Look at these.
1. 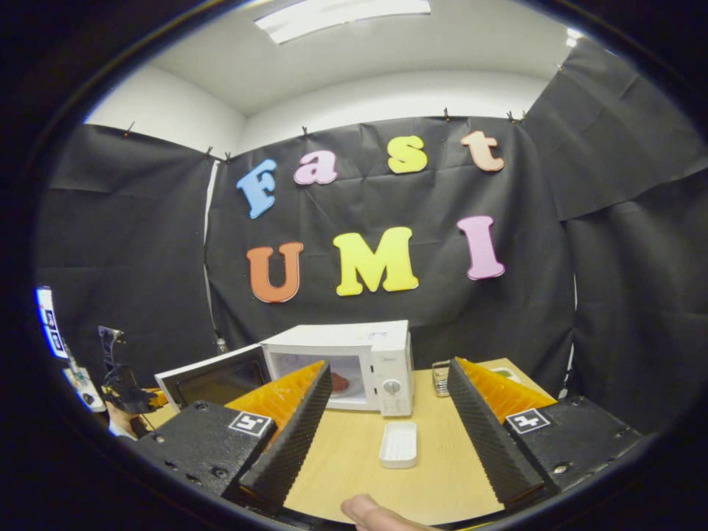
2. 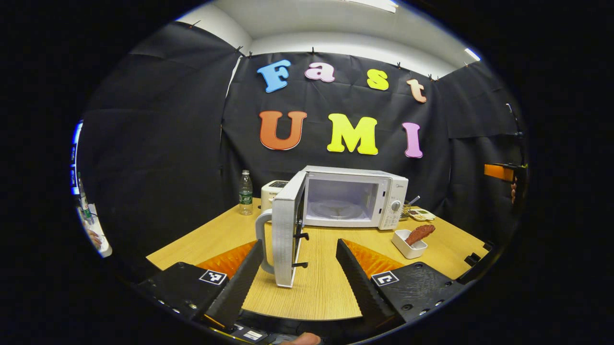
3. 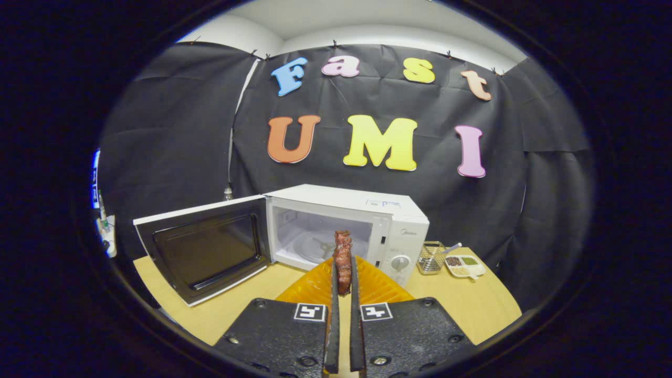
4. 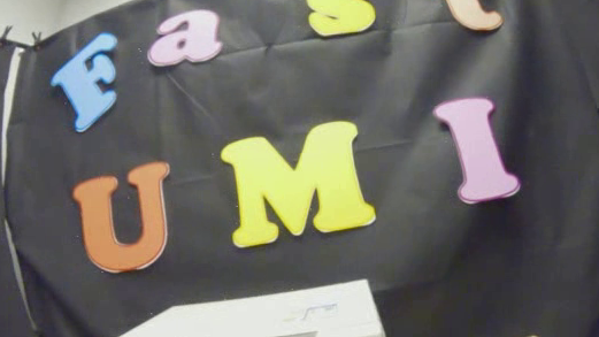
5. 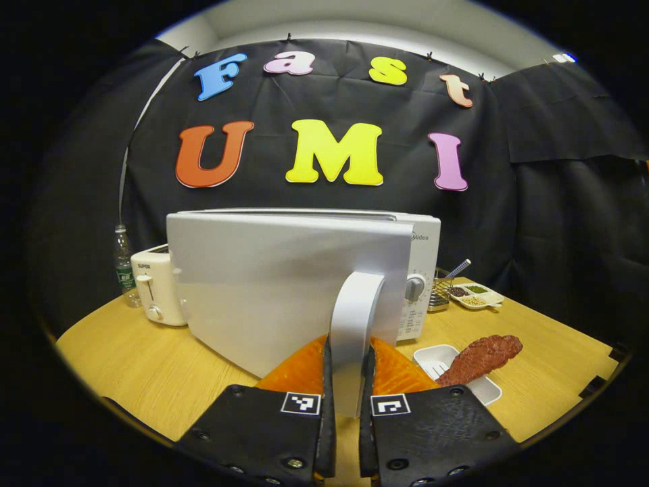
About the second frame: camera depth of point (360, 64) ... 34 inches.
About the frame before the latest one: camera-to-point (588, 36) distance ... 30 inches.
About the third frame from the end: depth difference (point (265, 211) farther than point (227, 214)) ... 4 inches.
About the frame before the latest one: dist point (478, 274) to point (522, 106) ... 21 inches.
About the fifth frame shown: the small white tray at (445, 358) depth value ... 9 inches.
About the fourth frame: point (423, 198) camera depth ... 34 inches.
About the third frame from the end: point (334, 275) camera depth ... 4 inches.
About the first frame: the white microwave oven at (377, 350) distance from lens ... 20 inches.
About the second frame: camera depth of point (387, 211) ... 19 inches.
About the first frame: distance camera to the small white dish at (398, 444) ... 14 inches.
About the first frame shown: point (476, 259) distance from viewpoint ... 35 inches.
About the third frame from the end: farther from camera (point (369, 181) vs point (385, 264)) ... Point (369, 181).
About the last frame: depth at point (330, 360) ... 4 inches.
